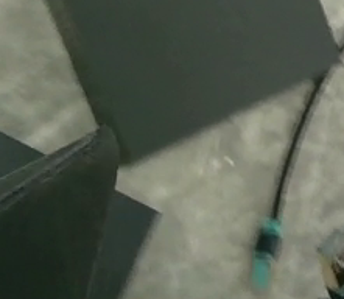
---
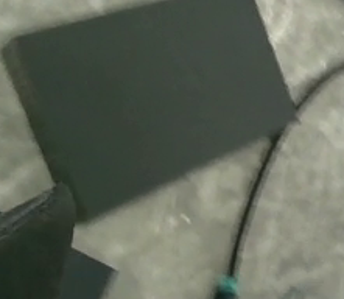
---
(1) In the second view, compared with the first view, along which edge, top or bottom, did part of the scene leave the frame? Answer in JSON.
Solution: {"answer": "bottom"}
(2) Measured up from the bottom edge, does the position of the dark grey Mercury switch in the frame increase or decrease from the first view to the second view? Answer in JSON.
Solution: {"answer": "decrease"}
